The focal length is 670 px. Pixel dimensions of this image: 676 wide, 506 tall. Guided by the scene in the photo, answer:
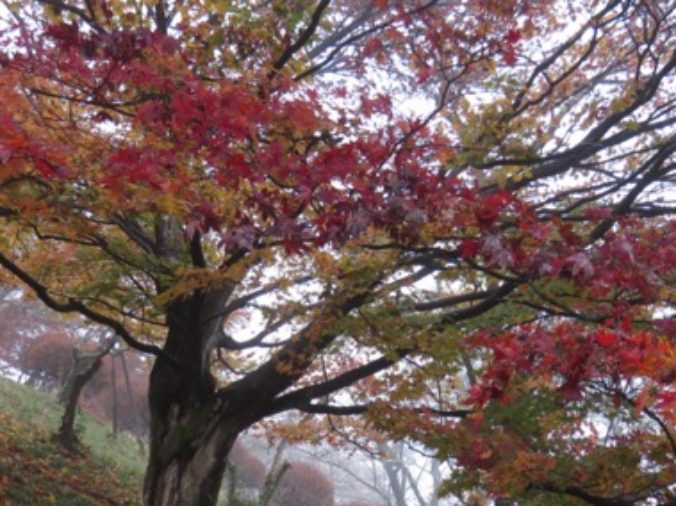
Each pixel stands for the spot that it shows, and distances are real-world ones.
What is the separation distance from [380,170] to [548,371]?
1.61 m

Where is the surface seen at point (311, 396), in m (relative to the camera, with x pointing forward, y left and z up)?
(7.62, 0.31, -1.68)

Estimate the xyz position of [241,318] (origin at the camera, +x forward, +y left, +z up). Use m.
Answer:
(16.09, 2.31, -1.62)

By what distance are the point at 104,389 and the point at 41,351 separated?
11.6 ft

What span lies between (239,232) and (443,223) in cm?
129

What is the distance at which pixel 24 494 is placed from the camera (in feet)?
25.2

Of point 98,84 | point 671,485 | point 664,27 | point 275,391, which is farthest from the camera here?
point 275,391

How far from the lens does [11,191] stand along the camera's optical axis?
479cm

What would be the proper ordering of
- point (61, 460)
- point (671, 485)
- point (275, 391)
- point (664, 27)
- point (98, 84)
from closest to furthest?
point (671, 485) → point (98, 84) → point (664, 27) → point (275, 391) → point (61, 460)

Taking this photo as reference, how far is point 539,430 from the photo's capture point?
21.9 feet

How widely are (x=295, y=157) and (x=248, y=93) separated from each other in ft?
1.99

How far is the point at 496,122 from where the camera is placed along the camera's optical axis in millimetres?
6399

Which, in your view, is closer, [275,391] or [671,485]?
[671,485]

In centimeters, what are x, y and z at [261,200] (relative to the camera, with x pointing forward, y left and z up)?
(418, 47, 31)

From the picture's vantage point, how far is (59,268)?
7.89 m

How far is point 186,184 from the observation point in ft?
15.5

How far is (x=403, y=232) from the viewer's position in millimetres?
3863

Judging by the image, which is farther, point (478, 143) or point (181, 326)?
point (181, 326)

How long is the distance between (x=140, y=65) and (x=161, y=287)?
2964 mm

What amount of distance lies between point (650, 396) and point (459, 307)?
3.96 meters

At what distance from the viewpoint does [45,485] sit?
8.45 meters

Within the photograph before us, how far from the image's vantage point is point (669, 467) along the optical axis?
13.3 ft

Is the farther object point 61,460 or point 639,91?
point 61,460
